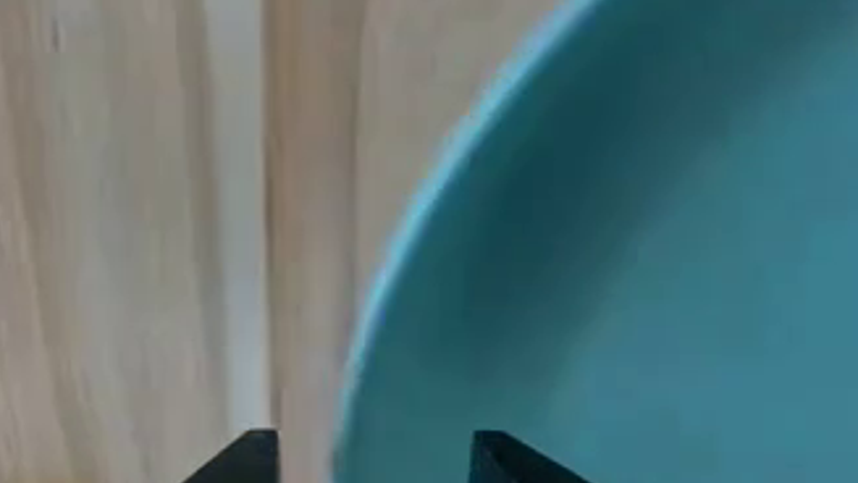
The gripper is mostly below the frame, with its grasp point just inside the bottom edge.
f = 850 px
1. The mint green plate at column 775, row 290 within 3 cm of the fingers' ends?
no
